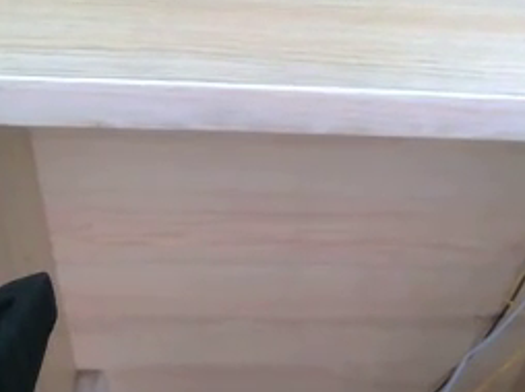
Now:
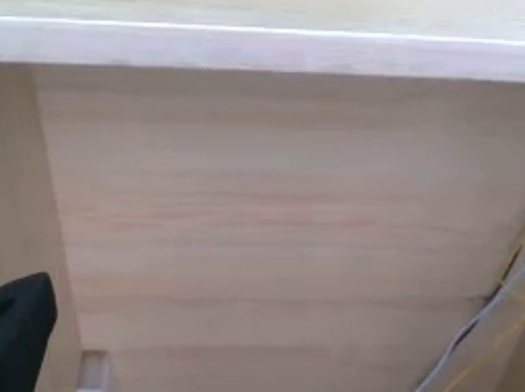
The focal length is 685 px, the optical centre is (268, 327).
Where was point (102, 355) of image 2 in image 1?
[96, 375]
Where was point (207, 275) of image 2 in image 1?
[205, 295]
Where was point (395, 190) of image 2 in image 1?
[402, 209]
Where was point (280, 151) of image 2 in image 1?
[281, 169]
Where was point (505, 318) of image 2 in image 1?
[514, 337]
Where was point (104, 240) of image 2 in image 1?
[97, 260]
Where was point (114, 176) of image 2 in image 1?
[107, 195]
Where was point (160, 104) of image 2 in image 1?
hidden
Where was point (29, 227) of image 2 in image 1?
[17, 253]
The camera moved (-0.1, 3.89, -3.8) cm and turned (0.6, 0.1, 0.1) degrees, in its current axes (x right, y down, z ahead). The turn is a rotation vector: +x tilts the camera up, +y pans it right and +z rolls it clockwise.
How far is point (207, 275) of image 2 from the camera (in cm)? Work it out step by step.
Match in image 1: (205, 295)
Lens distortion: small
Without the rotation = (205, 295) rotated by (-0.6, -0.1, -0.1) degrees = (204, 302)
Disparity in y = 302 - 275 = 27 px
Pixels from centre = 302 - 327 = -25 px
Depth = (focal length * move down - pixels from centre * move ahead) / disparity = (685 * 3.89 - (-25) * (-3.8)) / 27 = (2664.65 - 95) / 27 = 2569.65 / 27 = 95.2 cm
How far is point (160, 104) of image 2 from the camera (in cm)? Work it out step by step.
Match in image 1: hidden, so can't triangulate
Depth ≈ 76.9 cm
